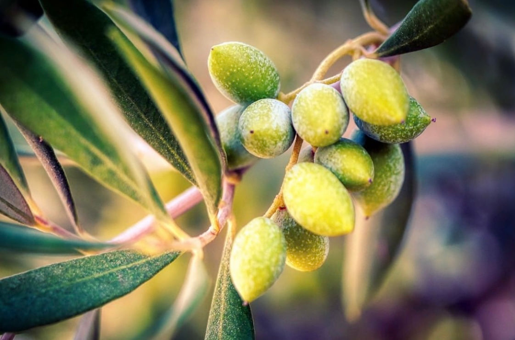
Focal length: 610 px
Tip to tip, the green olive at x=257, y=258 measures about 2.0 centimeters.
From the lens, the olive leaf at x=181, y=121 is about 13.9 centimeters away.
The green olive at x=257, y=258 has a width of 1.3 centimeters.
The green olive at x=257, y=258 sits 14.4 centimeters from the camera.
